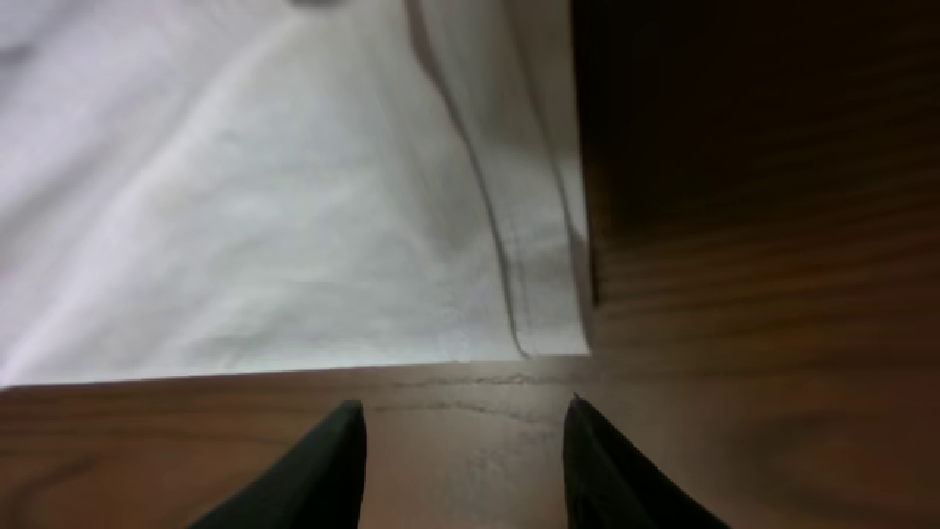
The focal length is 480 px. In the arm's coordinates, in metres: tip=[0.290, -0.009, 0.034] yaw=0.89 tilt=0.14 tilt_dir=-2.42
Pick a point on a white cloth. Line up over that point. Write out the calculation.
White cloth: pixel (291, 196)
Spot straight below the gripper: (489, 316)
Gap right in the picture ≈ -0.057 m
Gap up in the picture ≈ 0.034 m
Picture right, in the arm's axes = (cos(yaw), sin(yaw)) = (cos(0.89), sin(0.89)) = (0.629, 0.777)
Picture up, in the arm's axes = (-sin(yaw), cos(yaw)) = (-0.777, 0.629)
Move = gap right × picture right + gap up × picture up = -0.057 × (0.629, 0.777) + 0.034 × (-0.777, 0.629) = (-0.062, -0.023) m
Goal = tip + move = (0.290, -0.009) + (-0.062, -0.023) = (0.228, -0.032) m
Length of the move = √((-0.062)² + (-0.023)²) = 0.066 m
Lined up before the move (within 0.02 m)? 0.066 ≥ 0.02, so no
